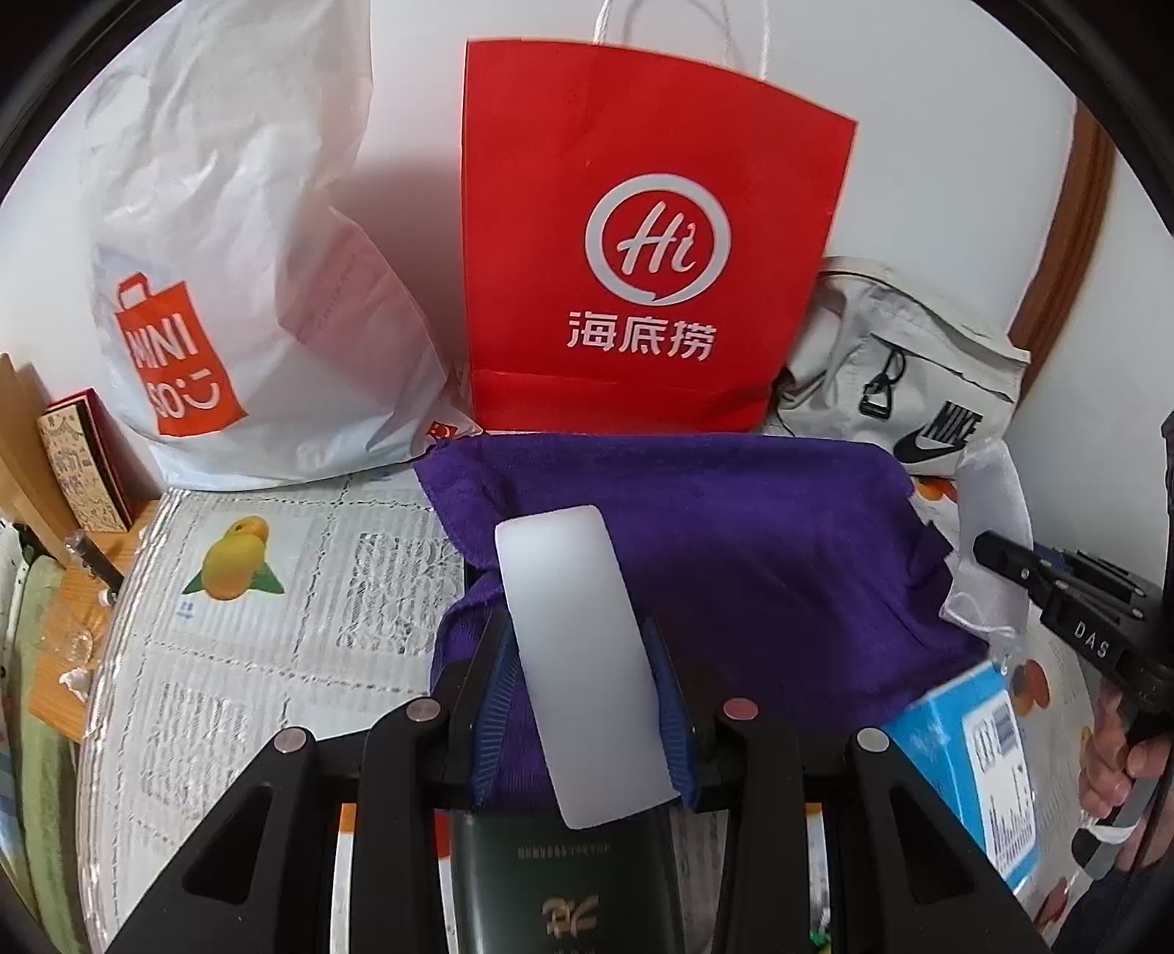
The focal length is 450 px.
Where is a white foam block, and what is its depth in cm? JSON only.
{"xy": [585, 664], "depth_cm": 10.5}
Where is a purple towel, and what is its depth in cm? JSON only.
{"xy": [789, 558], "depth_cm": 27.9}
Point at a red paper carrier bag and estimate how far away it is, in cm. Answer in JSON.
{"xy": [650, 203], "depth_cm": 20.6}
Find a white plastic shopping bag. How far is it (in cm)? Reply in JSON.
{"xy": [266, 349], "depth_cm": 16.7}
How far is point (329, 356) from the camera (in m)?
0.197
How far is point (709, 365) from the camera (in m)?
0.291
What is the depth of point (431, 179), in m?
0.265
